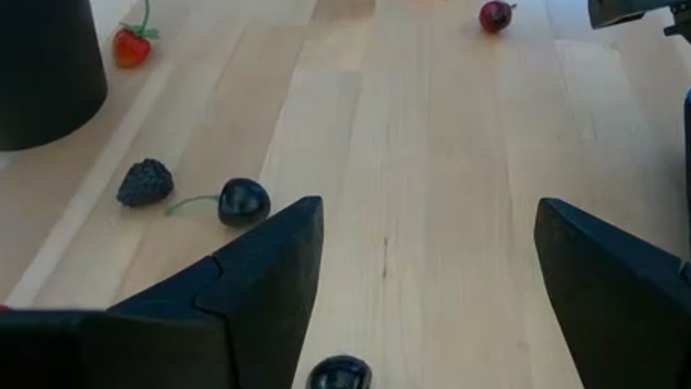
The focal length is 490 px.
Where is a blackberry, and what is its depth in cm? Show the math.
Position in the image: (147, 186)
Edges: (125, 205), (164, 167)
Size in the image = √((164 − 125)² + (205 − 167)²) = 54 px
Real size ≈ 2.6 cm
Depth = focal length × real size / size in the image = 490 × 2.6 / 54 = 23.6 cm
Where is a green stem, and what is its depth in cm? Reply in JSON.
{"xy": [204, 197], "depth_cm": 25.8}
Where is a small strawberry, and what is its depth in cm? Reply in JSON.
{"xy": [130, 43], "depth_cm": 32.2}
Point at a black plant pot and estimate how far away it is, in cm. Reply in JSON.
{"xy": [2, 73], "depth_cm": 23.3}
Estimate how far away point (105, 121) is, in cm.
29.1
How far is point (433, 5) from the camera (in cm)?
39.6
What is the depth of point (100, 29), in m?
0.354
